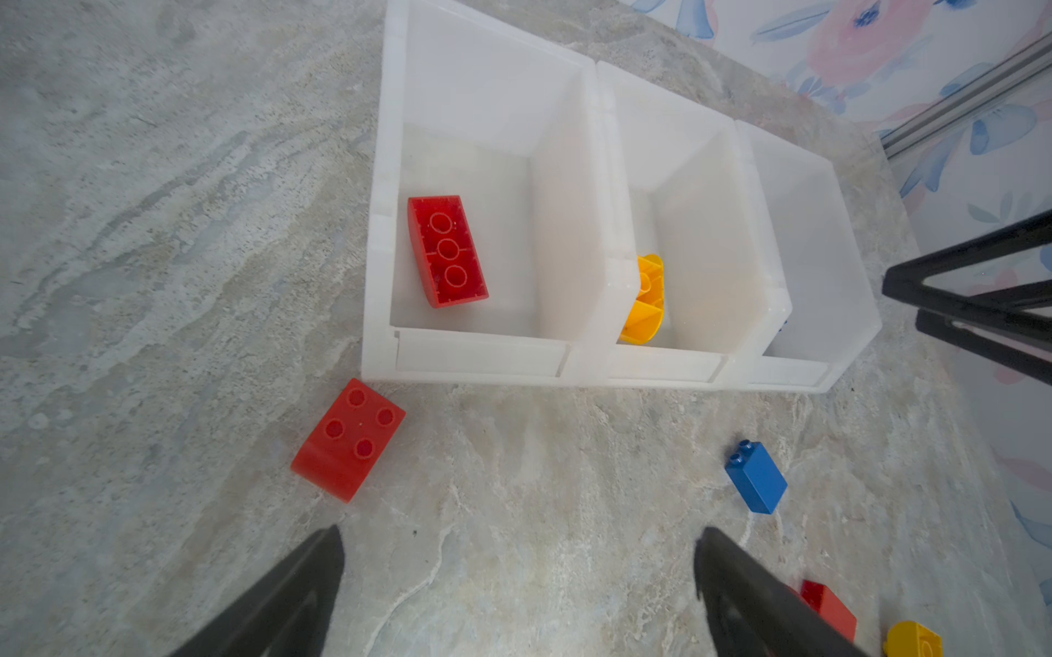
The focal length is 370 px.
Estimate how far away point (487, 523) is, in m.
0.209
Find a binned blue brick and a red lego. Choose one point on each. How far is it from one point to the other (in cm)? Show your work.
Binned blue brick: pixel (754, 473), depth ≈ 27.5 cm
Red lego: pixel (341, 450), depth ≈ 17.3 cm
Offset in the image plane ≈ 26.3 cm
Depth offset = 27.5 - 17.3 = 10.2 cm
Distance = √(offset in the image plane² + depth offset²) = √(26.3² + 10.2²) = 28.2 cm
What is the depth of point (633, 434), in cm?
26.1
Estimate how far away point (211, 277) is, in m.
0.188
